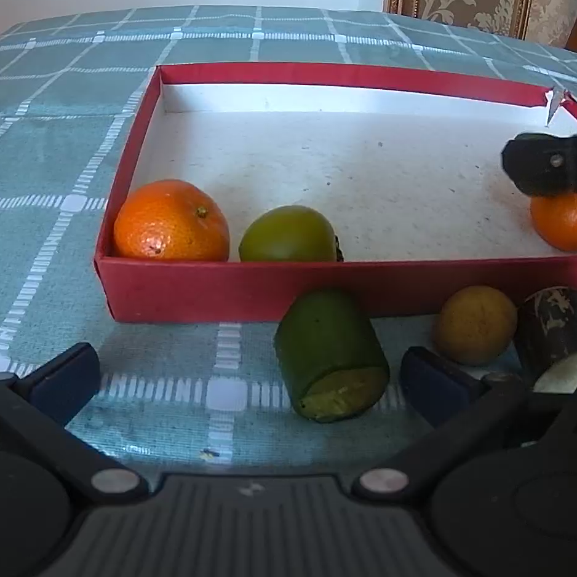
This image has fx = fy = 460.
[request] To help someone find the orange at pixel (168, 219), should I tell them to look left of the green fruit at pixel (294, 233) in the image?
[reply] yes
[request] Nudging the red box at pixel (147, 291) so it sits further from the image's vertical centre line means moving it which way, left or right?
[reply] left
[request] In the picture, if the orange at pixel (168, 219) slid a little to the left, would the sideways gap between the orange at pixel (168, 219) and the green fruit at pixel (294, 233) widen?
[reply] yes
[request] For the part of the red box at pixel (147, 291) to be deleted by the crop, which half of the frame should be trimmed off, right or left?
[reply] left
